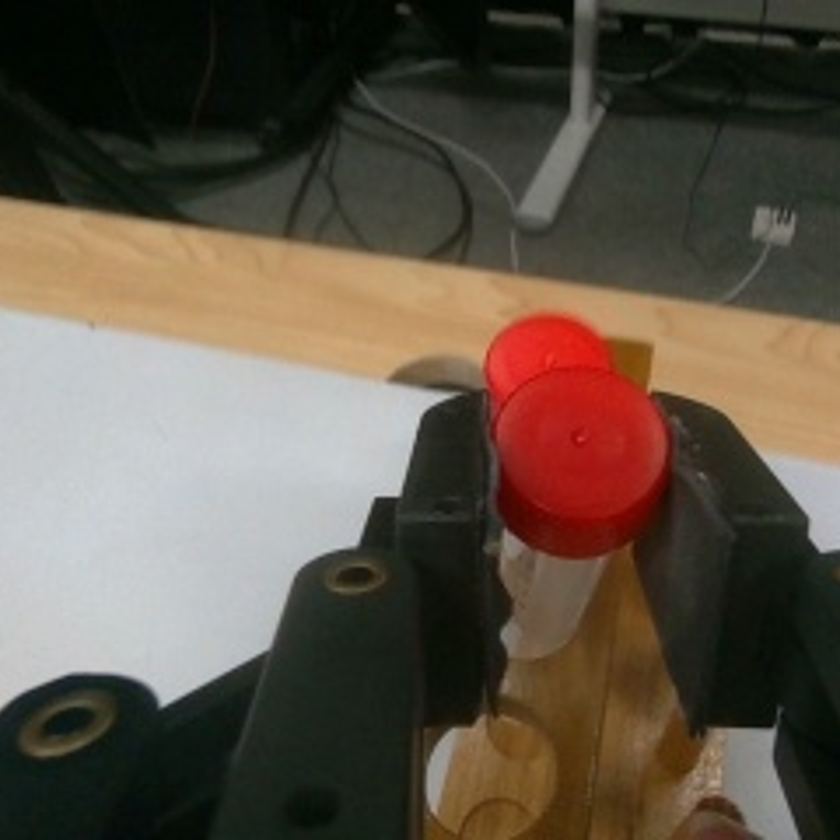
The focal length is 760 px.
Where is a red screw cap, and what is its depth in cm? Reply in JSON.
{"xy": [579, 428], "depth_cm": 8.6}
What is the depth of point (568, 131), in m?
1.55
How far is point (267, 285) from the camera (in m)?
0.37
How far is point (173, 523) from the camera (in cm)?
26.0
